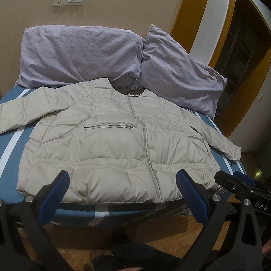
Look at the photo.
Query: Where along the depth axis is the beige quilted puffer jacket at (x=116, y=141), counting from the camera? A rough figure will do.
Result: Roughly 11 inches
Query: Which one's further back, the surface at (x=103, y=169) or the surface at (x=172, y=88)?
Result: The surface at (x=172, y=88)
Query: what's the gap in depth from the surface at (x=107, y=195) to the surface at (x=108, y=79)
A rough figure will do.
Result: Roughly 14 inches
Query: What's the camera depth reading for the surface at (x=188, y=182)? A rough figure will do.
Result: Roughly 4 inches
